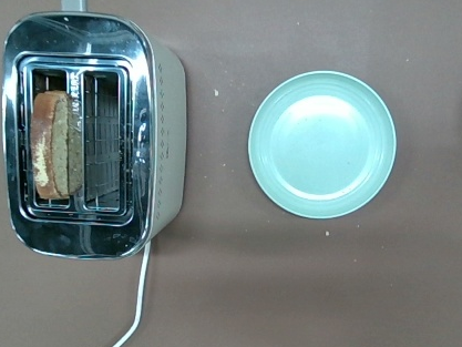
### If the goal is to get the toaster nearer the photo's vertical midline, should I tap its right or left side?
left

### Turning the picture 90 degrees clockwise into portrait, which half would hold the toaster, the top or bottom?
top

